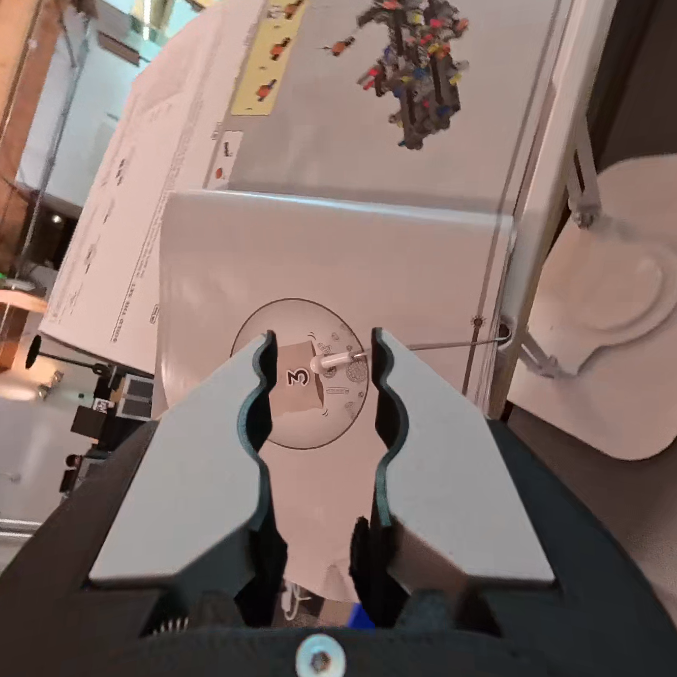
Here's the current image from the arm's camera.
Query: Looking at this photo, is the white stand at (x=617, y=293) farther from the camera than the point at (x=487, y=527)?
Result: yes
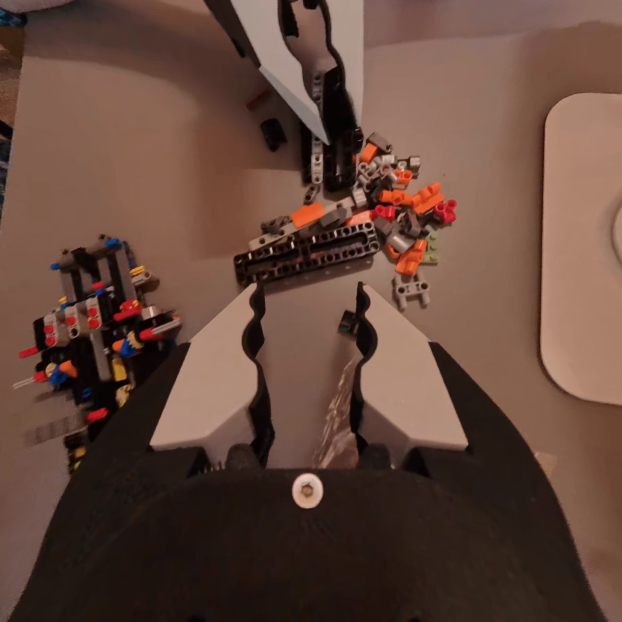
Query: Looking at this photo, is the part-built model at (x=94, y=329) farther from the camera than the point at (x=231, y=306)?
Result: yes
